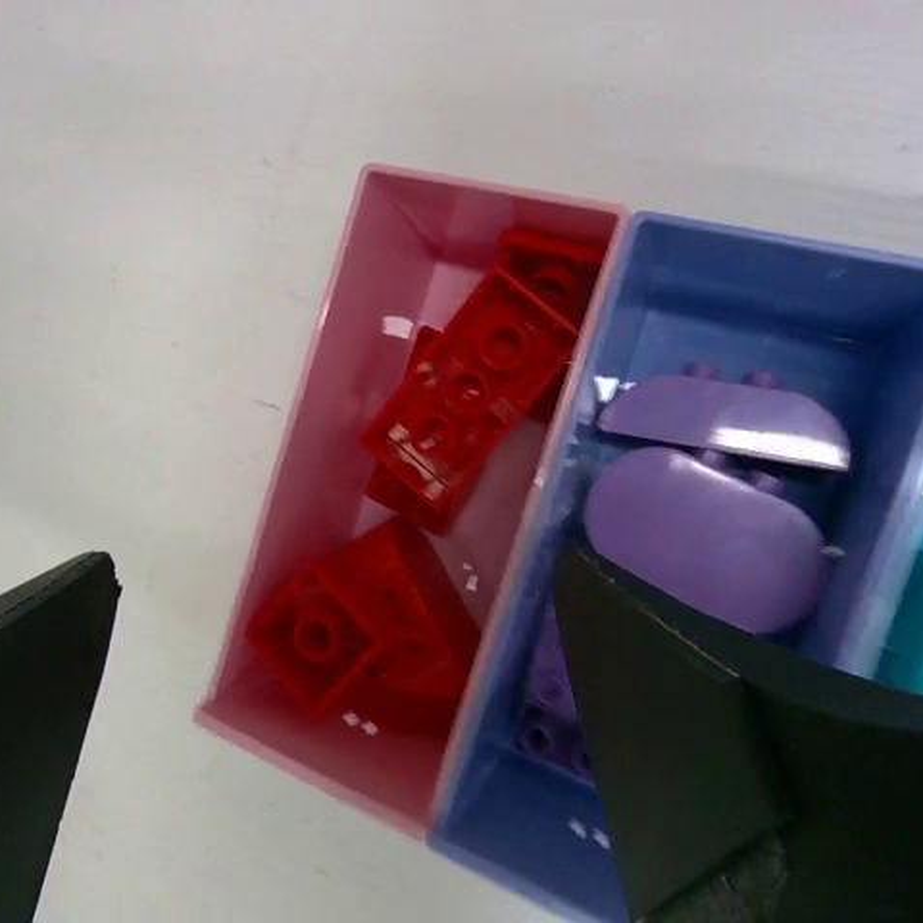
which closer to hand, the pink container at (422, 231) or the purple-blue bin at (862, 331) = pink container
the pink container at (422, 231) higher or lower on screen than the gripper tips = higher
